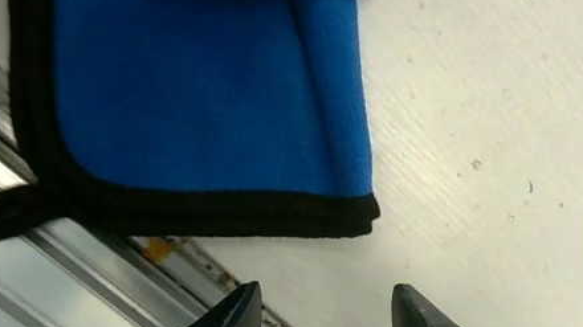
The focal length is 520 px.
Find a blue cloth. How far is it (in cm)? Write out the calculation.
Location: (206, 80)
Endpoints: (54, 53), (358, 53)
Size in pixels = 358 - 54 = 304 px
Physical size: about 11.7 cm
Depth = focal length * physical size / size in pixels = 520 * 11.7 / 304 = 20.0 cm
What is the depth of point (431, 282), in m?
0.25
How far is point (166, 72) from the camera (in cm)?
20.5
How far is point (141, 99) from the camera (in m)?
0.20
